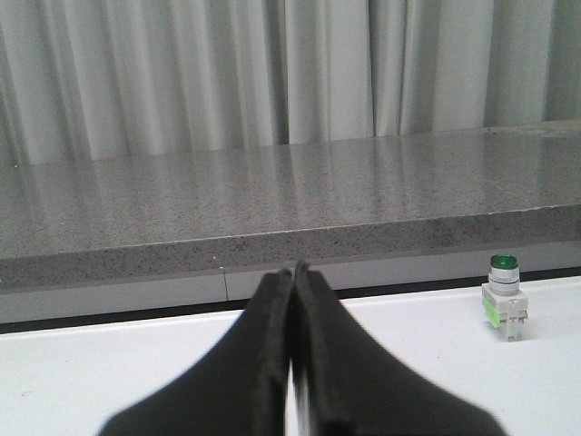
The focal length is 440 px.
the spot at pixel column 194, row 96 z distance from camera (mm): 1073
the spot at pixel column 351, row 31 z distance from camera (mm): 1023
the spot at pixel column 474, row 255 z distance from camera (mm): 542
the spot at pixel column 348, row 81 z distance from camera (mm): 1063
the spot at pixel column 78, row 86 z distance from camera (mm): 1042
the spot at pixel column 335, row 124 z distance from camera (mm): 1098
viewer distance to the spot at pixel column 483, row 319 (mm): 482
